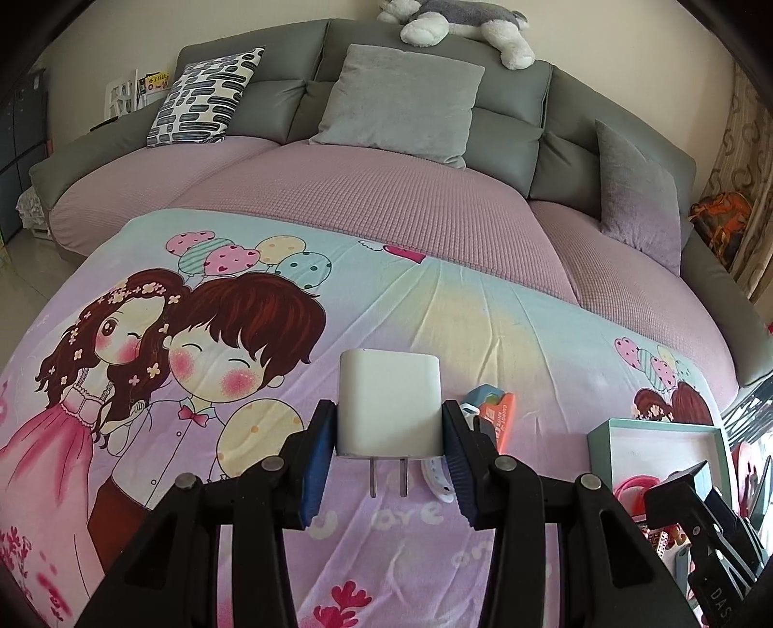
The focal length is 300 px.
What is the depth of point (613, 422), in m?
0.20
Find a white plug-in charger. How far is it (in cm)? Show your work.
Location: (390, 400)
Opposite edges: (337, 422), (440, 422)
Apparent span = 440 - 337 = 103 px
Real span ≈ 3.8 cm
Distance = focal length · real span / apparent span = 300 · 3.8 / 103 = 11.1 cm
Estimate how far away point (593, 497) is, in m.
0.06
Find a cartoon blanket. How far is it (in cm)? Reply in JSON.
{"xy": [194, 343], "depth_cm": 21.3}
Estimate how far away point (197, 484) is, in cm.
6.3
